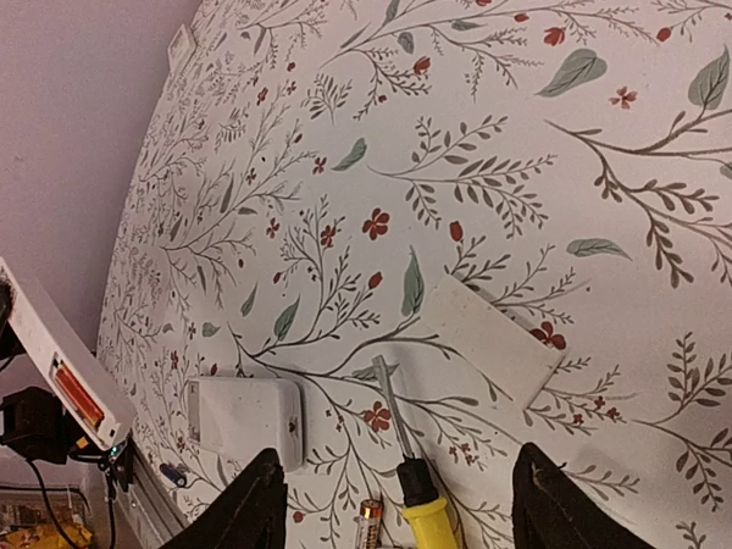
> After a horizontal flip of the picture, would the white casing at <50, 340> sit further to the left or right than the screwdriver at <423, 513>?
right
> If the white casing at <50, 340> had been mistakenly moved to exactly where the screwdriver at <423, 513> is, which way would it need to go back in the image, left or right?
left
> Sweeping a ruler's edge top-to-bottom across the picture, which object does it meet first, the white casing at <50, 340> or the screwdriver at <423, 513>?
the white casing
